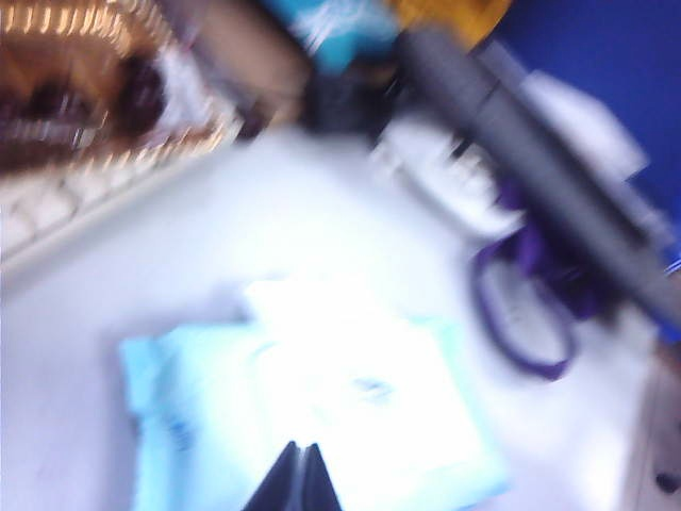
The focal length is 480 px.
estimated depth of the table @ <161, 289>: 29.9cm
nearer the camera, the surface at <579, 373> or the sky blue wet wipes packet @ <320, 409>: the sky blue wet wipes packet @ <320, 409>
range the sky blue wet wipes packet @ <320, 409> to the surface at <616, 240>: 39.0cm
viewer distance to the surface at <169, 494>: 21.7cm
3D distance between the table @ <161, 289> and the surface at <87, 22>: 17.2cm
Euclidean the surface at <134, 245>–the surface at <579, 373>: 40.3cm
